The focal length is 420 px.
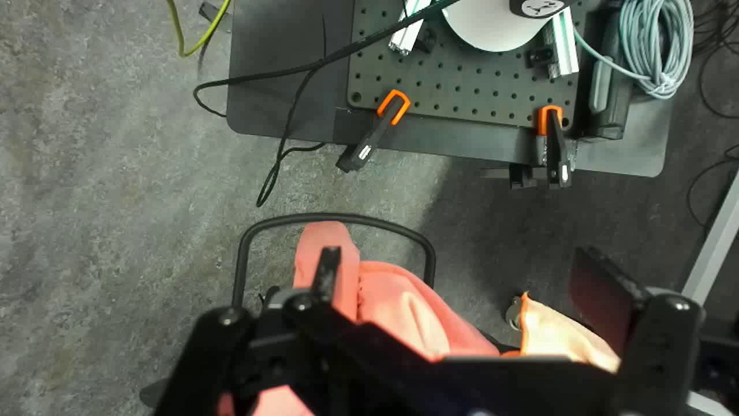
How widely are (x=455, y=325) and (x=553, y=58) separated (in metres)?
0.357

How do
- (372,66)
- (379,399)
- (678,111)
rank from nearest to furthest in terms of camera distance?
(379,399) < (372,66) < (678,111)

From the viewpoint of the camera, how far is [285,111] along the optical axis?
51.5 centimetres

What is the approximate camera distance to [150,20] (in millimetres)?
1175

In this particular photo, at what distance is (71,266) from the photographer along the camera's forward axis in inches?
47.95

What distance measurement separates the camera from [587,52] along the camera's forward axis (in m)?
0.537

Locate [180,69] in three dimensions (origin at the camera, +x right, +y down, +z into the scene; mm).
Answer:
(-538, -394, 1200)

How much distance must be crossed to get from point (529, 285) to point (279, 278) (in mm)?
820

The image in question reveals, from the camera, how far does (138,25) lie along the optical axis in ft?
3.844

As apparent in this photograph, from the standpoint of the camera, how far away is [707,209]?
147.2cm

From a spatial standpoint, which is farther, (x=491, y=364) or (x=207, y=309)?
(x=207, y=309)

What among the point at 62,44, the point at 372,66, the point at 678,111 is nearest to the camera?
the point at 372,66

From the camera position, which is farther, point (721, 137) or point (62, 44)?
point (721, 137)

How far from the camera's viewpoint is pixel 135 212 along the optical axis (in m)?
1.226

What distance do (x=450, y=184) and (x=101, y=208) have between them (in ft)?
3.381

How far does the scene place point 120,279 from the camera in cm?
124.0

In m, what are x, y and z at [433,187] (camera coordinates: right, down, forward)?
(0.198, -0.067, 1.334)

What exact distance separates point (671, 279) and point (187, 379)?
1793 millimetres

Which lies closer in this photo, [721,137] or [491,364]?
[491,364]

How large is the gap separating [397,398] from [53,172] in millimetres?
1424

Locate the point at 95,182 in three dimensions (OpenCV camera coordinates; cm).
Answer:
(-78.1, -7.3, 120.1)

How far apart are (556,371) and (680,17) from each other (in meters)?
0.622

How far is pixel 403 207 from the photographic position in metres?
1.330
